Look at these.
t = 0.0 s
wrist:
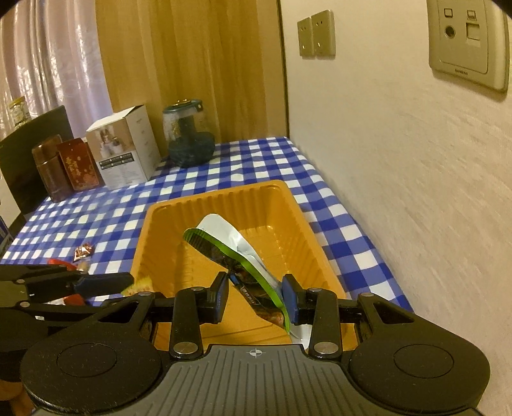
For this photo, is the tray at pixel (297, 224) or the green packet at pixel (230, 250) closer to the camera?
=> The green packet
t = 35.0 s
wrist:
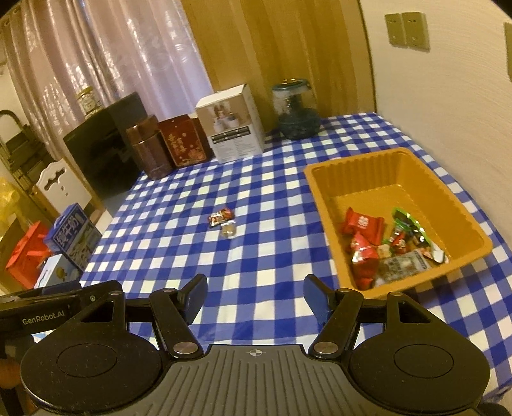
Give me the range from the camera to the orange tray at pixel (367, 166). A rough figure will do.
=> 40 cm
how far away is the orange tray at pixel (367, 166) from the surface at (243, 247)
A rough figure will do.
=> 27 cm
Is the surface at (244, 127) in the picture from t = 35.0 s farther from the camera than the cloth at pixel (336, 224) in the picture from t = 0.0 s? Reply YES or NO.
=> YES
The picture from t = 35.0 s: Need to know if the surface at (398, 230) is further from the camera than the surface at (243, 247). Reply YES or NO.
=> NO
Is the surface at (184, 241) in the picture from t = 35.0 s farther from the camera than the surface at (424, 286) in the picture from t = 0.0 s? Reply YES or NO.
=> YES
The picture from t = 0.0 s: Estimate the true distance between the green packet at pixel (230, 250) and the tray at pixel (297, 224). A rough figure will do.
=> 17 cm
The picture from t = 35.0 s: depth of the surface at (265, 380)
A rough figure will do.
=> 5 cm
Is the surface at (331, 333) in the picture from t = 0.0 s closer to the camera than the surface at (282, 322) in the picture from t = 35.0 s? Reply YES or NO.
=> YES
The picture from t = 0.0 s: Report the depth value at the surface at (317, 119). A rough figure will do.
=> 46 cm
